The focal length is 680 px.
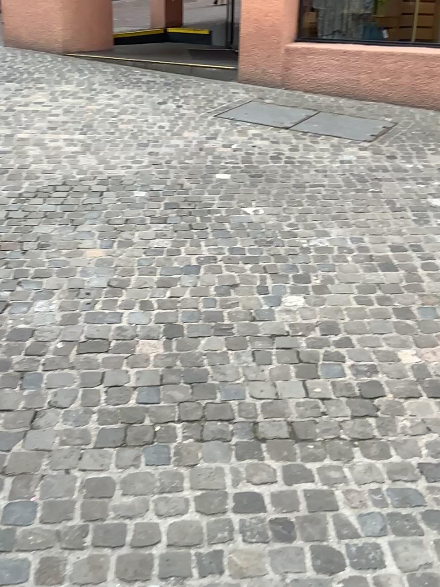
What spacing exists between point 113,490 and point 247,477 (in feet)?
1.29

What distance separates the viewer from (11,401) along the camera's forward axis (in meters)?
2.37

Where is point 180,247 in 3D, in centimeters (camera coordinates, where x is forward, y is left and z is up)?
(339, 20, 23)

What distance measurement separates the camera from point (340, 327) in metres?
2.77

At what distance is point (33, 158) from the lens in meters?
4.58

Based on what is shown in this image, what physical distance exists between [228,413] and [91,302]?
929mm

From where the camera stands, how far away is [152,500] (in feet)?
6.47

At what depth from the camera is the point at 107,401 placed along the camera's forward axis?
238 centimetres

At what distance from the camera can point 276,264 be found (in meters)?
3.25

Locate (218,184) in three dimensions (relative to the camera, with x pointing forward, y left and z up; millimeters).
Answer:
(4157, 6, 674)

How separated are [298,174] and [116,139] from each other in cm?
145

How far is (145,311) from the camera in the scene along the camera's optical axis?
2.88 metres

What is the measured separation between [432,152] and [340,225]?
1.65m

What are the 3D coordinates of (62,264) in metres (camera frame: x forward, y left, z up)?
(3.24, 0.75, 0.14)

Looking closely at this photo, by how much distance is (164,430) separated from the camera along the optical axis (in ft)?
7.37

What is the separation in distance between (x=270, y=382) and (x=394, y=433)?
1.56ft

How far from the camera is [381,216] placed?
3.75 meters

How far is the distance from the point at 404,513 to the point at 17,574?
1044 mm
